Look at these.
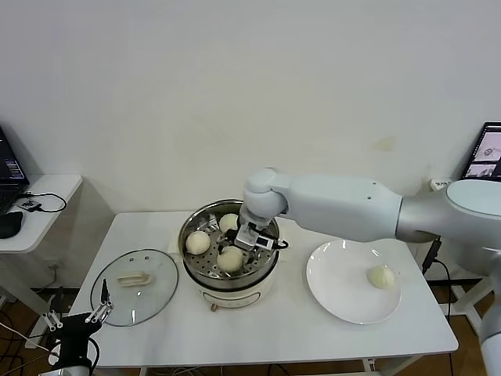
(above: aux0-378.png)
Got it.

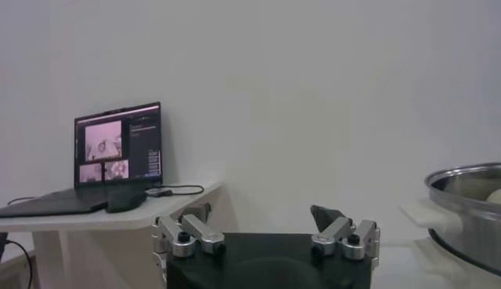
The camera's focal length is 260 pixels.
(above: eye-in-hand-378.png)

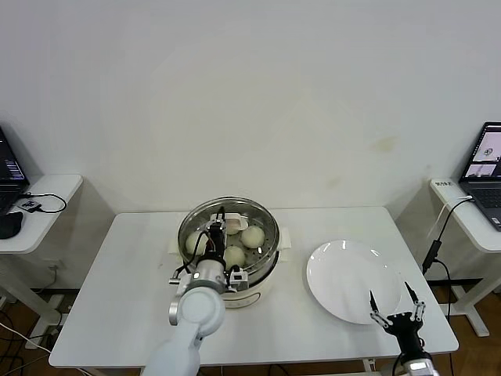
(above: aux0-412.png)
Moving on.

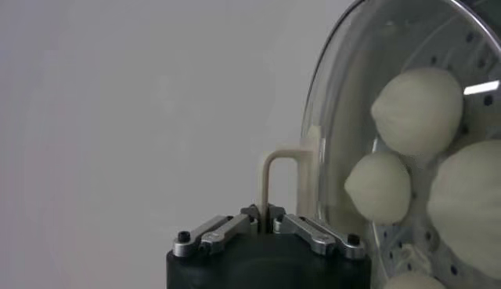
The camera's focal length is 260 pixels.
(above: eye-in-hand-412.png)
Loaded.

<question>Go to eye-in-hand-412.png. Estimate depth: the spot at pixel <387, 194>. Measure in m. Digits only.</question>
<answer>0.237</answer>
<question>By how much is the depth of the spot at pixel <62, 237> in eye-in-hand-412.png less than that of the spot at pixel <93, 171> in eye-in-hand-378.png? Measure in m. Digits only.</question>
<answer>0.331</answer>
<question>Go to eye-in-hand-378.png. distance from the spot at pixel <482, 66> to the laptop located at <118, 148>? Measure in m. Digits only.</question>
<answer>0.997</answer>
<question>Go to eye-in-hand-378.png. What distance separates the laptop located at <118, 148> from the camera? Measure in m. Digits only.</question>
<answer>0.826</answer>
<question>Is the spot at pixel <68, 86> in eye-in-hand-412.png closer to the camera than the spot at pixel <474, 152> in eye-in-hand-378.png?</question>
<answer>Yes</answer>
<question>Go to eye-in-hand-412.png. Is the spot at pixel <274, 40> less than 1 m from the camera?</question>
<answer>Yes</answer>
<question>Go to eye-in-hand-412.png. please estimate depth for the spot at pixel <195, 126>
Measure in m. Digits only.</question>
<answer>0.508</answer>
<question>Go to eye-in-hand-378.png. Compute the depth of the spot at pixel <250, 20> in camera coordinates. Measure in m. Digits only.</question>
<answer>0.730</answer>
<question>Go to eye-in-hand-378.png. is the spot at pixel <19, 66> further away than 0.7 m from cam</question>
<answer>Yes</answer>
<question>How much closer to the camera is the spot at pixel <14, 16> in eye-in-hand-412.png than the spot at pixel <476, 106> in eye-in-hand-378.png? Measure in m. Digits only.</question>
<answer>0.096</answer>
